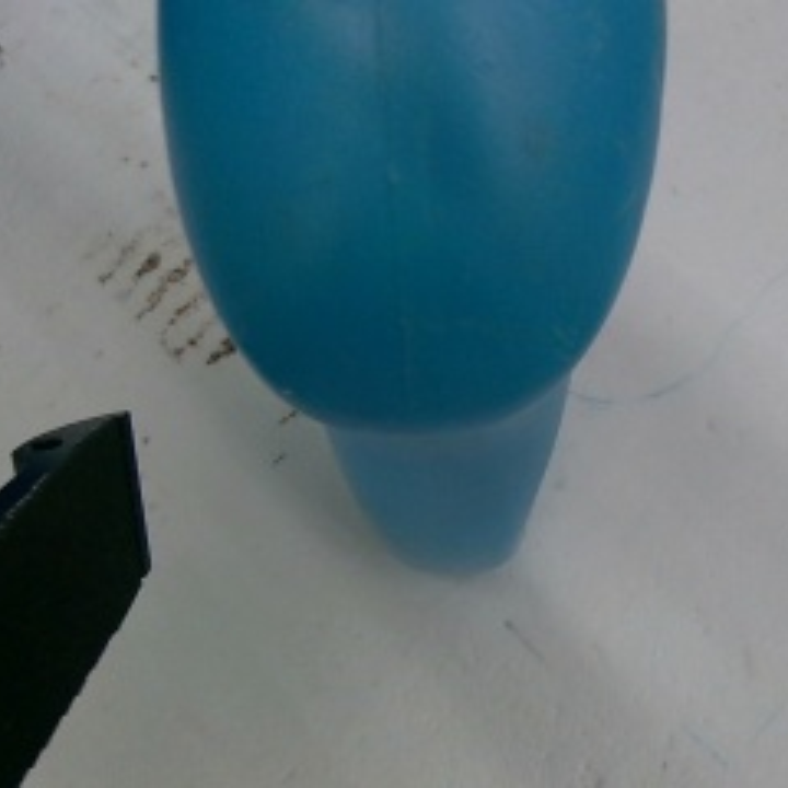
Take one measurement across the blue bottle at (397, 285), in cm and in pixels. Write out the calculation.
Physical size ≈ 3.9 cm
Edges: (208, 285), (618, 285)
Size in pixels = 618 - 208 = 410 px
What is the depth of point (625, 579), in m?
0.197
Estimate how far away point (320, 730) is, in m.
0.191
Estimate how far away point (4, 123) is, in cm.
27.9
